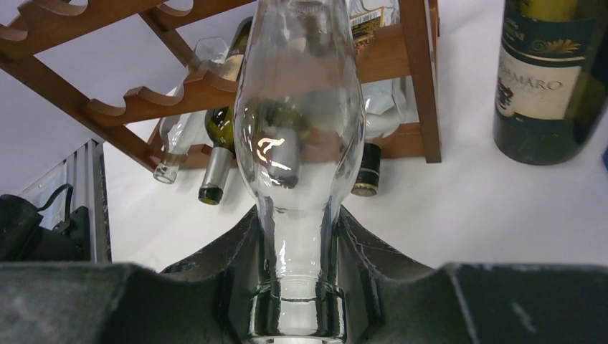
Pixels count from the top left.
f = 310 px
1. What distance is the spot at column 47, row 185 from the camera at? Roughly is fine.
65 cm
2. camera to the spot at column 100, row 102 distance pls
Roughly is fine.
39 cm
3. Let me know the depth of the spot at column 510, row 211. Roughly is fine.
27 cm
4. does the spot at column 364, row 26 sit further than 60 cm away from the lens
no
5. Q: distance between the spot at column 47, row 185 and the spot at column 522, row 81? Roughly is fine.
82 cm
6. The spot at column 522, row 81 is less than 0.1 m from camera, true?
no
